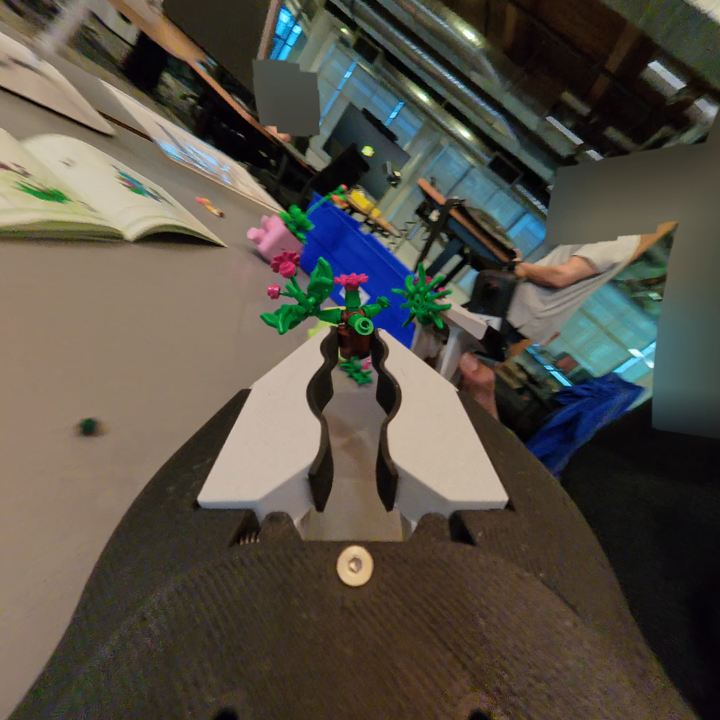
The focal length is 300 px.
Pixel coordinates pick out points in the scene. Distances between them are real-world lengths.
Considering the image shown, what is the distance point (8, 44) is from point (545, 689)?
62.9cm

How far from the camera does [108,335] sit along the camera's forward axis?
172 mm

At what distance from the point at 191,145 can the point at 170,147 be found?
0.118m

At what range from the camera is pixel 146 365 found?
17.4 centimetres

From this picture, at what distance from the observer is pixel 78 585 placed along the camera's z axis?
0.099 metres

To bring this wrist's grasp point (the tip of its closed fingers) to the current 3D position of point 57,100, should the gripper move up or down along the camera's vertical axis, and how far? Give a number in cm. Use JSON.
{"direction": "up", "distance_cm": 26.4}

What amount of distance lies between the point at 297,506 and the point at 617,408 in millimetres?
1585

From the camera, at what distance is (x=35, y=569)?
9.5 centimetres

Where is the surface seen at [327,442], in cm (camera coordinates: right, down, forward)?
(-0.9, 2.2, 7.9)

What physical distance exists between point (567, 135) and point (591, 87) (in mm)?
431

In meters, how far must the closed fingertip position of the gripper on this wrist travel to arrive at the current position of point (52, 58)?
0.635

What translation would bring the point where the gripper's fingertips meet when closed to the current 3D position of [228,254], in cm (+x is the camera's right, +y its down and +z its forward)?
(-15.2, -10.7, 19.6)

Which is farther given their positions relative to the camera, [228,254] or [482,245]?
[482,245]

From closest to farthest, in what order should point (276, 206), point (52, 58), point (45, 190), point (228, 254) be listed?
point (45, 190), point (228, 254), point (52, 58), point (276, 206)

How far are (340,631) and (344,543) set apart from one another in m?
0.012

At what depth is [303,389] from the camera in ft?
0.309

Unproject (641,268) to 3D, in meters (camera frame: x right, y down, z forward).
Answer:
(3.987, -1.294, 4.279)

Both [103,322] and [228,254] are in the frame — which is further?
[228,254]

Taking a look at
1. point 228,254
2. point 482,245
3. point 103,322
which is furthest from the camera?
point 482,245

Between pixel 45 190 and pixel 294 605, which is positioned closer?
pixel 294 605

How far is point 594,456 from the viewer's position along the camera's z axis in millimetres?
259

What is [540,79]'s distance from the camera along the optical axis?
365.9 centimetres

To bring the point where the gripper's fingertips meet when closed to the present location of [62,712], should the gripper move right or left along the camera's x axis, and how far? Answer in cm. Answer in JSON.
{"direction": "left", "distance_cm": 3.7}

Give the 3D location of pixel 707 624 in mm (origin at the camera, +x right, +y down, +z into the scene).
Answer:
(169, 129, 147)

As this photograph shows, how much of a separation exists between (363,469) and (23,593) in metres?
0.182

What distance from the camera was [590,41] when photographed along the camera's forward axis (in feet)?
9.594

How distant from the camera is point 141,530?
58 mm
